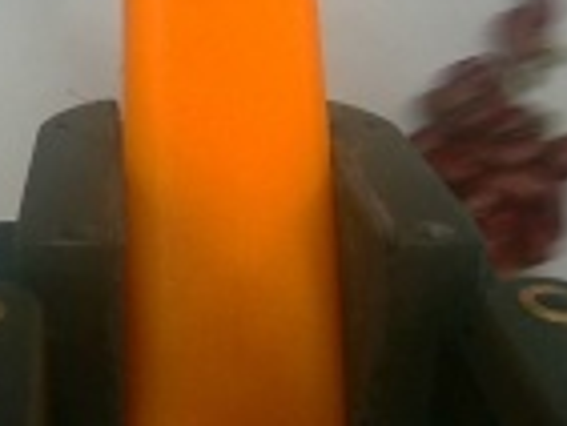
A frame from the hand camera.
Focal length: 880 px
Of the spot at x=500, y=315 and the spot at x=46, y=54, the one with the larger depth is the spot at x=46, y=54.
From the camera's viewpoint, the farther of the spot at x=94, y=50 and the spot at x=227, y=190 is the spot at x=94, y=50.
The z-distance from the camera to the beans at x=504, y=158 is 20.0 cm.
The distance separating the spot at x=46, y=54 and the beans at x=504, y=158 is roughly 11.0 cm.
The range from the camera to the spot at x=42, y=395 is 6.3 cm.
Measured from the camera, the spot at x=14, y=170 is 20.2 cm away.
